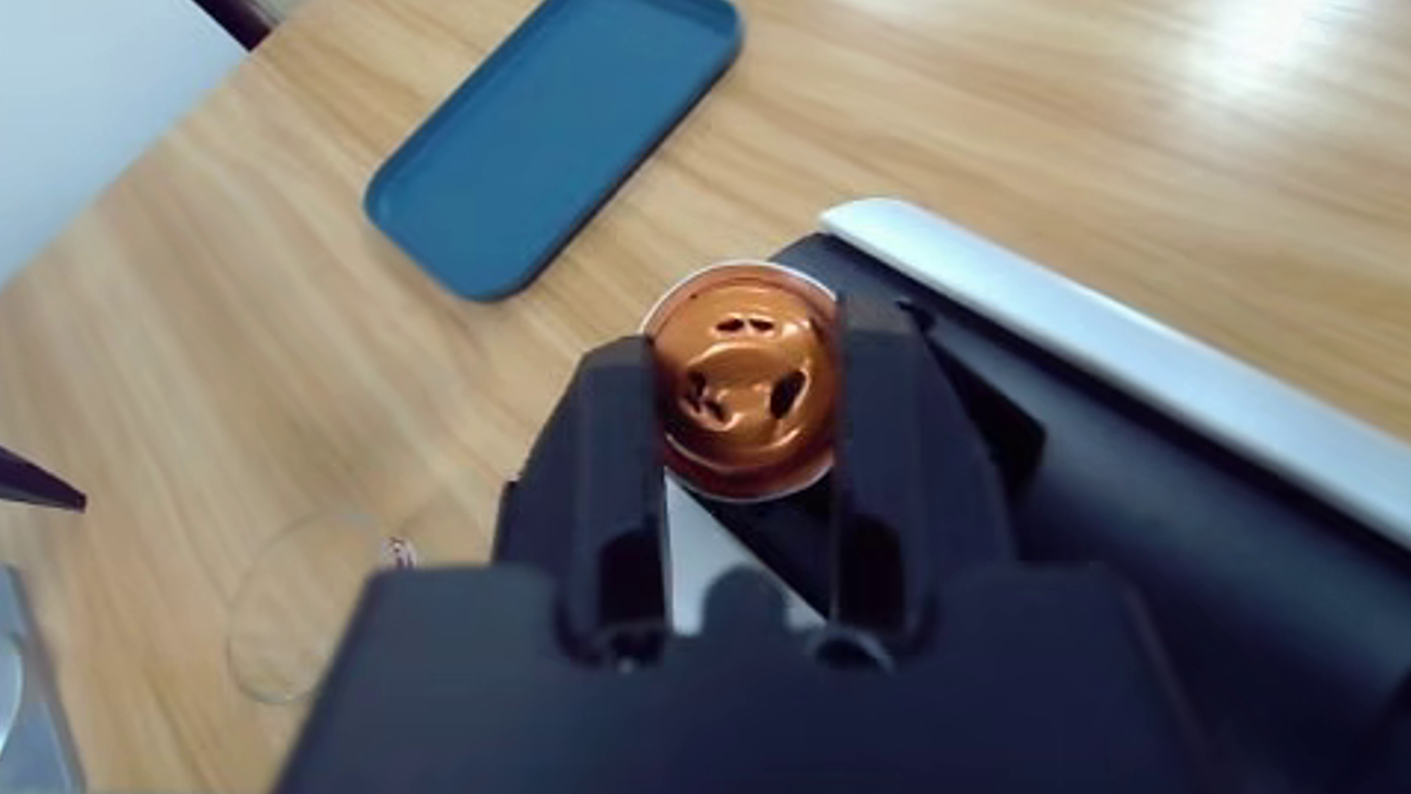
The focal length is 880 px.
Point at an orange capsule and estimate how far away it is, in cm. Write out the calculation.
Location: (748, 376)
Edges: (742, 264), (742, 500)
Size in pixels = 500 − 264 = 236 px
Real size ≈ 3.1 cm
Depth = focal length × real size / size in pixels = 880 × 3.1 / 236 = 11.6 cm
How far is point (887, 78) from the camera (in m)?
0.465
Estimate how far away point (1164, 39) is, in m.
0.410
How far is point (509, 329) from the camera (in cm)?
47.9
